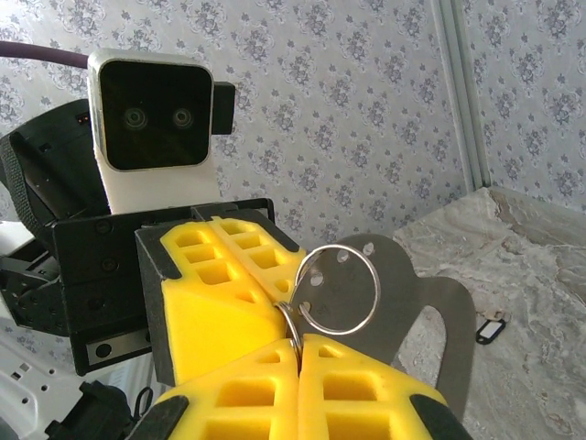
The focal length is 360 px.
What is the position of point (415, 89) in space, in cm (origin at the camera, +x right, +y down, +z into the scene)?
(24.1, -26.1, 70.8)

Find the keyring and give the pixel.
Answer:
(341,289)

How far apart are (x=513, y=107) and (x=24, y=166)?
0.723 meters

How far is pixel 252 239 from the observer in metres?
0.133

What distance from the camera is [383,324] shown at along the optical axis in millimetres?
108

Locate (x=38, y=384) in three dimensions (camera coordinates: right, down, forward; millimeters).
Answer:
(-269, 173, 373)

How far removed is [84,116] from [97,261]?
109 millimetres

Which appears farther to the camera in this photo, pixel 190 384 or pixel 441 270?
pixel 441 270

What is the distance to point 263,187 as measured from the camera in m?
0.698

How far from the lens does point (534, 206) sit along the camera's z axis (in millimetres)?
637

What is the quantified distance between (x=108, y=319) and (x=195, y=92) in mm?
100

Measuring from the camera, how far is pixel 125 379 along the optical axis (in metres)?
0.637

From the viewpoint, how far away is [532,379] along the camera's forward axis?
383 millimetres

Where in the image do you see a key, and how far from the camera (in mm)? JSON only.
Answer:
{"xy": [490, 328], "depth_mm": 454}

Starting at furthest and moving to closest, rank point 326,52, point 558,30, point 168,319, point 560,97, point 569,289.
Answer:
point 326,52 > point 560,97 > point 558,30 > point 569,289 > point 168,319

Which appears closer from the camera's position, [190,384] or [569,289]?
[190,384]

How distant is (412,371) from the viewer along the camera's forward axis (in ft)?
1.458

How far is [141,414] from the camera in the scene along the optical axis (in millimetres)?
531
